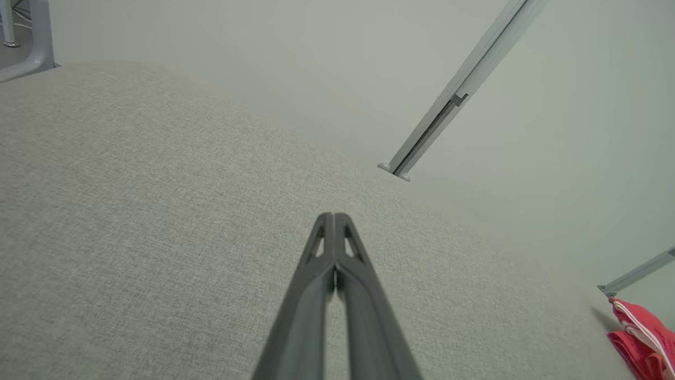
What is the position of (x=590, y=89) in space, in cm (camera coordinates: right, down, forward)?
(63.5, -25.4, 65.3)

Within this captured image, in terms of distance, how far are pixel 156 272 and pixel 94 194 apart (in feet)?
0.264

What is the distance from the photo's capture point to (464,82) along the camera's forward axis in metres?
0.683

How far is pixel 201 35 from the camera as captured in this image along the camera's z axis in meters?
0.659

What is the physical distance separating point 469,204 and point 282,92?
0.666 meters

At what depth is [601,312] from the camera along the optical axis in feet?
1.546

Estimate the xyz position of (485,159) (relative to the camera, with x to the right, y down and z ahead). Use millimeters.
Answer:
(432, -90, 781)

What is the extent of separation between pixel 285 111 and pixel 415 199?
0.476 m

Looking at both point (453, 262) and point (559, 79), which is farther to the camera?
point (559, 79)

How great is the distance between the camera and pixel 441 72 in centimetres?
67.0

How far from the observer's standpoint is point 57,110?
0.243 m

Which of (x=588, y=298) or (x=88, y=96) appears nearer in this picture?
(x=88, y=96)

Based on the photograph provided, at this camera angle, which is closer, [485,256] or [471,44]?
[485,256]

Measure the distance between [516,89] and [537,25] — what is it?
0.460 ft

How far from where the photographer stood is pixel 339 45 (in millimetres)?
653

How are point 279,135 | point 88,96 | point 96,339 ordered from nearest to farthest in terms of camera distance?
point 96,339 < point 88,96 < point 279,135

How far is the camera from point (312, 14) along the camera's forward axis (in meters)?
0.621

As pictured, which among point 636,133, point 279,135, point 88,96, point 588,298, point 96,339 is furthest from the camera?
point 636,133

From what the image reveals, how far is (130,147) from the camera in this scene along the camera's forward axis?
0.243 m

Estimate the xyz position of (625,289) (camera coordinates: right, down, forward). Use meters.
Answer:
(1.145, 0.394, 0.984)

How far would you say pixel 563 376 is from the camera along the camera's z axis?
0.285 metres

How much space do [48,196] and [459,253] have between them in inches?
16.38

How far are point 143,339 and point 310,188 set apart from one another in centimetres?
20.6
